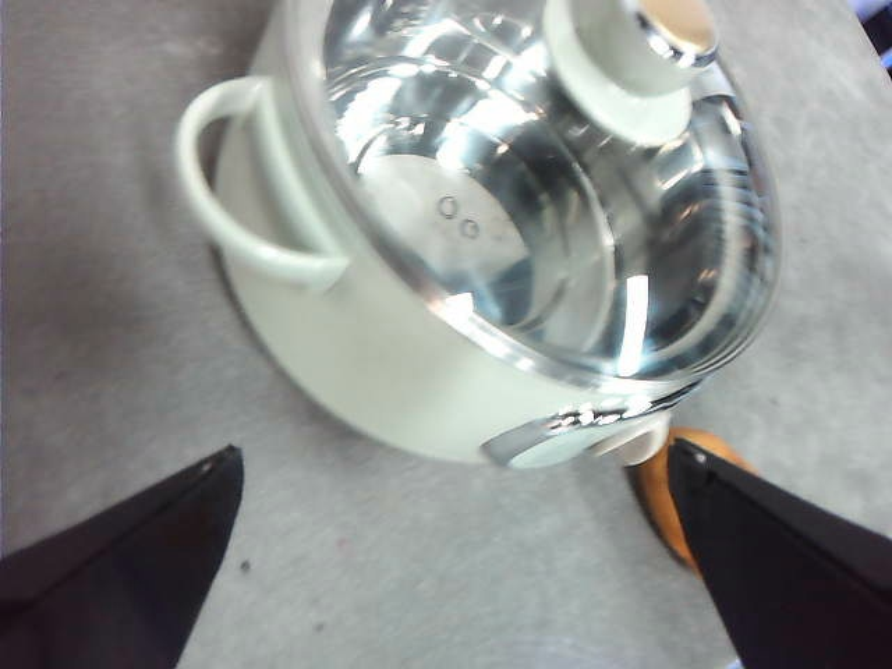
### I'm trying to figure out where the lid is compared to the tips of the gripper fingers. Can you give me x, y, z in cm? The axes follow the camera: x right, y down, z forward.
(8.1, -7.7, 24.1)

